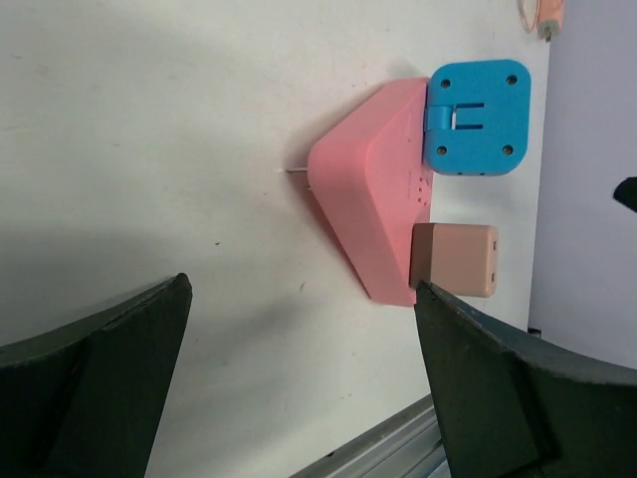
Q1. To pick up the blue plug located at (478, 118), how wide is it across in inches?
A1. Approximately 2.3 in.

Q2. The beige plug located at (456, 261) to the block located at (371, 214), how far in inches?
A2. Roughly 2.6 in in a straight line.

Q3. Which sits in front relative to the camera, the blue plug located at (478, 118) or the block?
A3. The block is closest.

